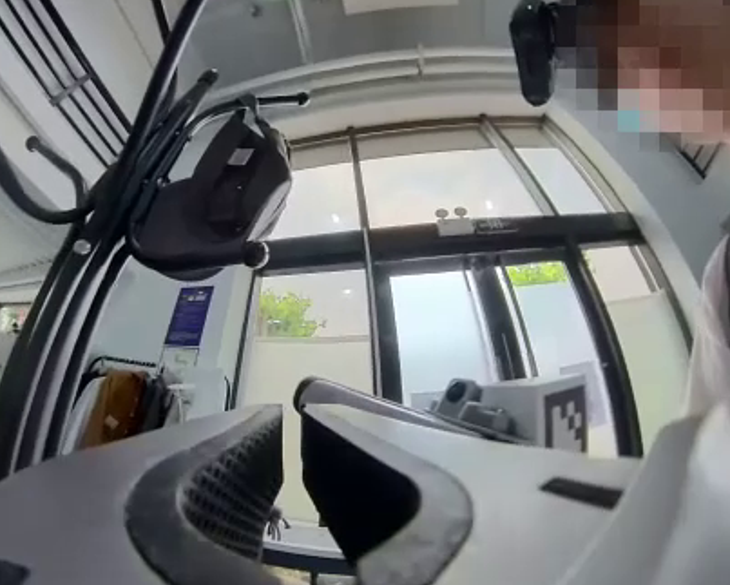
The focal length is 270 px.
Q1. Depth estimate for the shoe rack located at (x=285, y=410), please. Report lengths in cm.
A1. I can't answer that: there isn't a shoe rack in the photo.

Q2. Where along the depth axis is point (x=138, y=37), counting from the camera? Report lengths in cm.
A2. About 161 centimeters.

